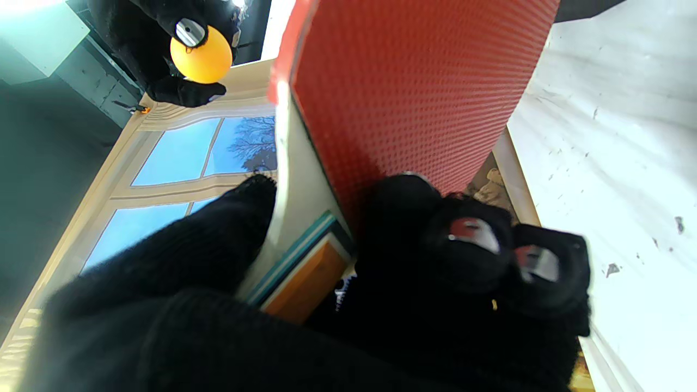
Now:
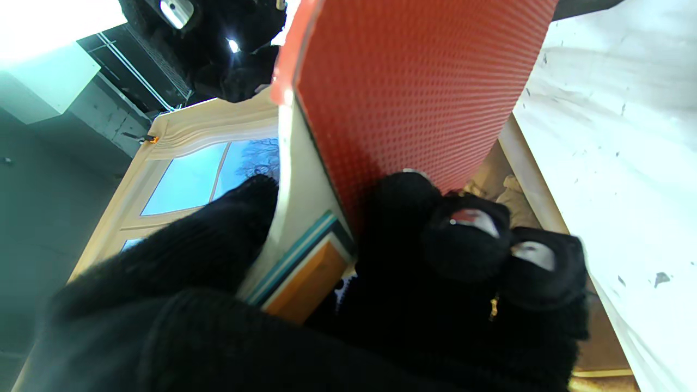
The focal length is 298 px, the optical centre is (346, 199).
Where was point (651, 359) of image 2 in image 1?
[598, 341]
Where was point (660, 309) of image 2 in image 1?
[609, 297]
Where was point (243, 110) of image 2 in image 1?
[236, 86]
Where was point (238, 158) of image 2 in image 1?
[231, 134]
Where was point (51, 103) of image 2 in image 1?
[37, 64]
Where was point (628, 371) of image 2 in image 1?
[581, 353]
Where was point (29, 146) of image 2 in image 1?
[13, 108]
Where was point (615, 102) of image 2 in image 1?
[589, 106]
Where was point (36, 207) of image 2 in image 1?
[20, 171]
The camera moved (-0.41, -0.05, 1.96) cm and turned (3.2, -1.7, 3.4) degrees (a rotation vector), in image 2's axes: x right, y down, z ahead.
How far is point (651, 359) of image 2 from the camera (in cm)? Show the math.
Same point in image 1: (598, 341)
Lens distortion: too large to triangulate
Estimated depth ≈ 28.4 cm
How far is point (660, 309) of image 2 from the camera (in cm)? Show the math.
Same point in image 1: (609, 297)
Lens distortion: too large to triangulate
Estimated depth ≈ 26.3 cm
